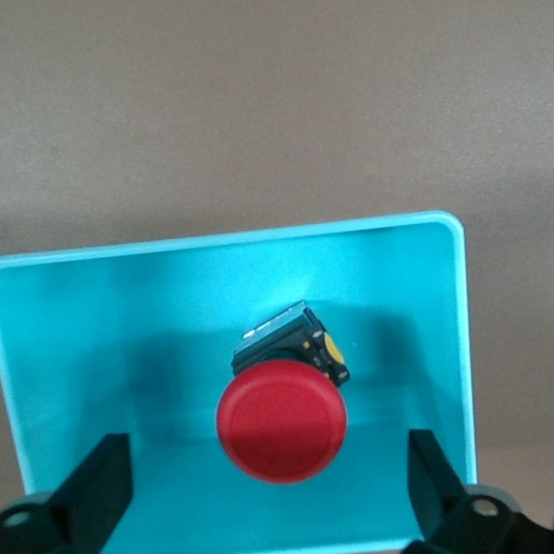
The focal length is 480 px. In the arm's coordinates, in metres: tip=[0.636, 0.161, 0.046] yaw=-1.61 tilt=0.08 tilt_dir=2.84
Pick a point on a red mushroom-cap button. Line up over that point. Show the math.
Red mushroom-cap button: pixel (282, 423)
Spot straight below the gripper: (271, 443)
Offset right in the image ≈ 0.005 m
Offset up in the image ≈ 0.019 m
Image right, in the arm's axes = (cos(yaw), sin(yaw)) = (cos(-1.61), sin(-1.61)) = (-0.039, -0.999)
Image up, in the arm's axes = (-sin(yaw), cos(yaw)) = (0.999, -0.039)
Move = offset right × image right + offset up × image up = 0.005 × (-0.039, -0.999) + 0.019 × (0.999, -0.039) = (0.019, -0.006) m
Goal = tip + move = (0.636, 0.161) + (0.019, -0.006) = (0.655, 0.155) m
Length of the move = √(0.019² + (-0.006)²) = 0.01992 m
Already lined up (within 0.02 m)? 0.01992 < 0.02, so yes
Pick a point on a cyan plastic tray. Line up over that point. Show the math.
Cyan plastic tray: pixel (51, 319)
Spot straight below the gripper: (271, 443)
Offset right in the image ≈ -0.075 m
Offset up in the image ≈ 0.044 m
Image right, in the arm's axes = (cos(yaw), sin(yaw)) = (cos(-1.61), sin(-1.61)) = (-0.039, -0.999)
Image up, in the arm's axes = (-sin(yaw), cos(yaw)) = (0.999, -0.039)
Move = offset right × image right + offset up × image up = -0.075 × (-0.039, -0.999) + 0.044 × (0.999, -0.039) = (0.047, 0.073) m
Goal = tip + move = (0.636, 0.161) + (0.047, 0.073) = (0.683, 0.234) m
Length of the move = √(0.047² + 0.073²) = 0.087 m
Already lined up (within 0.02 m)? 0.087 ≥ 0.02, so no
